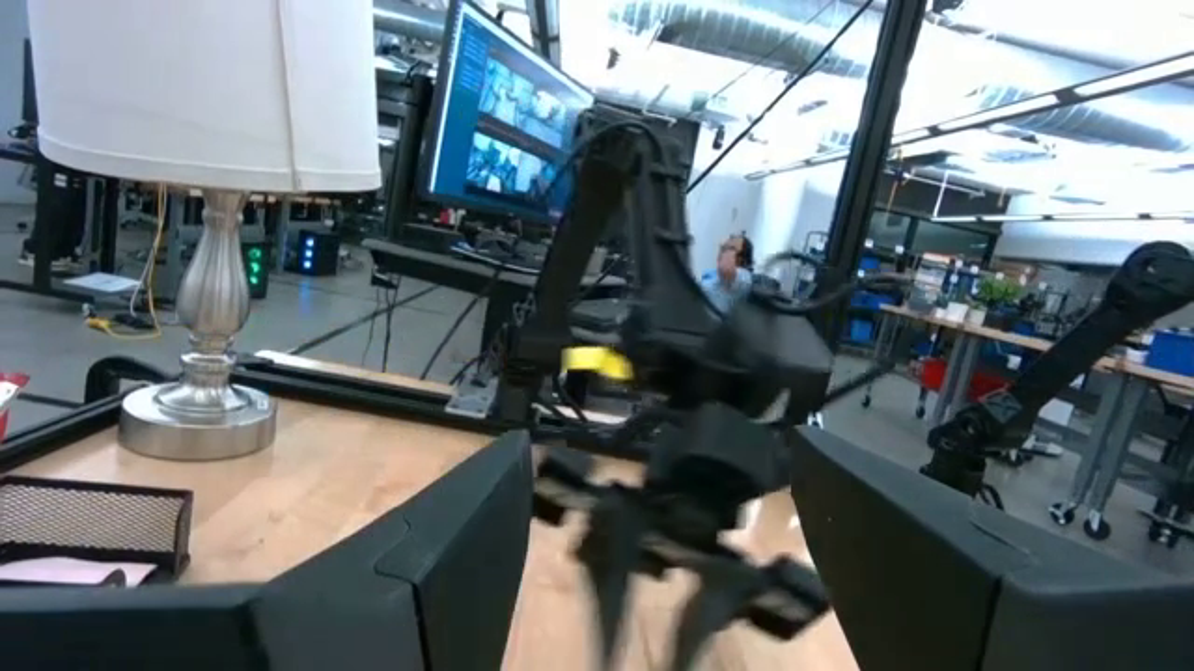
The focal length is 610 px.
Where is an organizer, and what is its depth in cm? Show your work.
Pixel: (84, 520)
Opposite edges: (91, 560), (98, 484)
Span in pixels = sqrt((98 - 91)**2 + (560 - 484)**2) = 76 px
Actual span ~ 4.8 cm
Depth = focal length * actual span / span in pixels = 610 * 4.8 / 76 = 38.5 cm
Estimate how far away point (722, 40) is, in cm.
441.4
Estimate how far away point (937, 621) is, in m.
0.066
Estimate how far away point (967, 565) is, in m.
0.061
